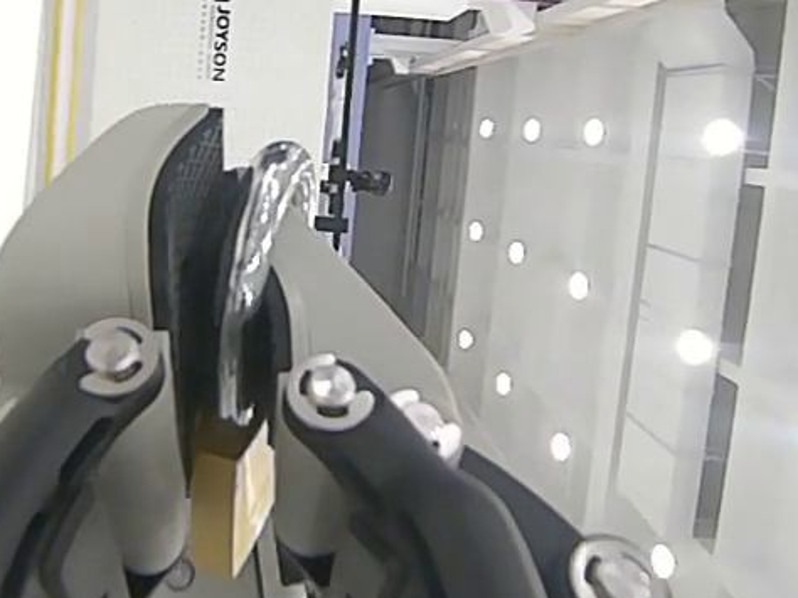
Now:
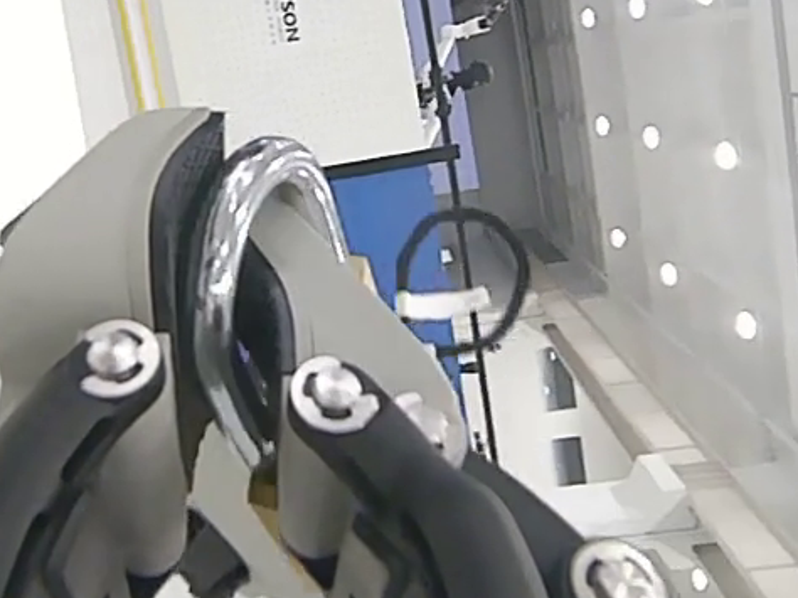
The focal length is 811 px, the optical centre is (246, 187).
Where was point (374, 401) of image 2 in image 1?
on the gripper
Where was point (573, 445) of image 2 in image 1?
hidden
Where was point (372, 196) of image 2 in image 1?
hidden
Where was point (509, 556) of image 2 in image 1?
on the gripper
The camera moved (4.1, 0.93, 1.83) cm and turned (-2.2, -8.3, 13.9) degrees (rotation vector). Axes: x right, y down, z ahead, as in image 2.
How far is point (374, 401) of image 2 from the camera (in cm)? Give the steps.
In image 1: it moves with the camera, so can't triangulate
Depth by eye ≈ 8.8 cm
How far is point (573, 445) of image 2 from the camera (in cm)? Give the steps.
In image 1: hidden, so can't triangulate
Depth by eye ≈ 642.2 cm
